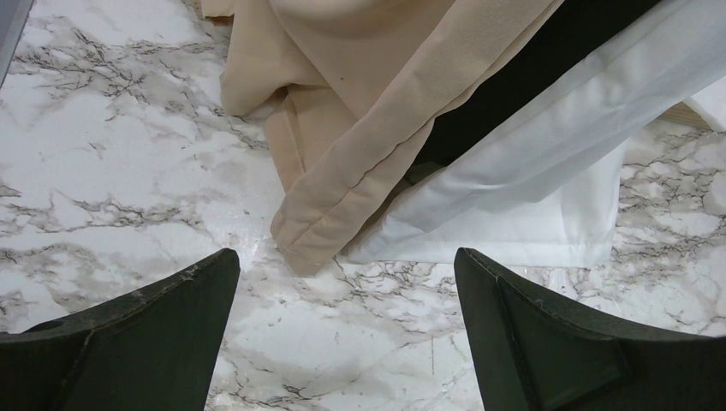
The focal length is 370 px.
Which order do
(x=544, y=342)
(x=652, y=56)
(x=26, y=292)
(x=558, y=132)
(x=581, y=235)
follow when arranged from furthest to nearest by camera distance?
(x=581, y=235), (x=26, y=292), (x=558, y=132), (x=652, y=56), (x=544, y=342)

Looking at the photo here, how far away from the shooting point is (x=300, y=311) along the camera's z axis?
1.009 feet

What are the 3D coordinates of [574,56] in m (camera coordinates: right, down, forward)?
(0.085, -0.063, 0.150)

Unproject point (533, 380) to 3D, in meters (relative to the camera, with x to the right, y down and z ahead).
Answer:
(0.038, 0.039, 0.083)

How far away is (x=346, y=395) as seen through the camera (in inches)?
11.77

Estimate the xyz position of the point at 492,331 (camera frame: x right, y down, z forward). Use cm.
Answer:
(3.7, 3.6, 10.8)

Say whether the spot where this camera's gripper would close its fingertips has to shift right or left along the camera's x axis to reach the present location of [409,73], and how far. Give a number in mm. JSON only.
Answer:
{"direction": "right", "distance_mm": 23}

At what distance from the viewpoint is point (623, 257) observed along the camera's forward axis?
35.9 centimetres

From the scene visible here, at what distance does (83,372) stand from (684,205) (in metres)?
0.497

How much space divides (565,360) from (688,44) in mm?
116

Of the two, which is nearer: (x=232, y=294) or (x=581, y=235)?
(x=232, y=294)

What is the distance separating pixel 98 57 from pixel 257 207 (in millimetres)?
199

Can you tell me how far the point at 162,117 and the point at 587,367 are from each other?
358mm

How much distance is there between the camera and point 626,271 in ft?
1.170

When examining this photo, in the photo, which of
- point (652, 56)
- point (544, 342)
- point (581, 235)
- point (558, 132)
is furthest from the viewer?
point (581, 235)

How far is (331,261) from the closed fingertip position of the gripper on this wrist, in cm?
17.4

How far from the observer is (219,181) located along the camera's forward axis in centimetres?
32.0

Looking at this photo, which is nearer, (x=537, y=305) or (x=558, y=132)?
(x=537, y=305)

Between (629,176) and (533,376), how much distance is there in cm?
38.5

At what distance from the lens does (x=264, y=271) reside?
31.0 centimetres

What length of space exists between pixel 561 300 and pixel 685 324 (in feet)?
1.245

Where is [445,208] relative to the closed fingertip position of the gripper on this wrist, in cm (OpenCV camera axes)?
(5.6, -2.0, 8.1)

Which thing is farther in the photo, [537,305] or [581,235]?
[581,235]

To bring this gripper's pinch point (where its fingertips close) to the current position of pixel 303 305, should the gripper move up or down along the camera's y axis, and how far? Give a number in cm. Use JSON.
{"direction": "down", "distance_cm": 6.1}

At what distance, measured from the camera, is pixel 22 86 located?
31.4 centimetres

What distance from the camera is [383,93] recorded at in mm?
145

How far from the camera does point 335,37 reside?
22.9 cm
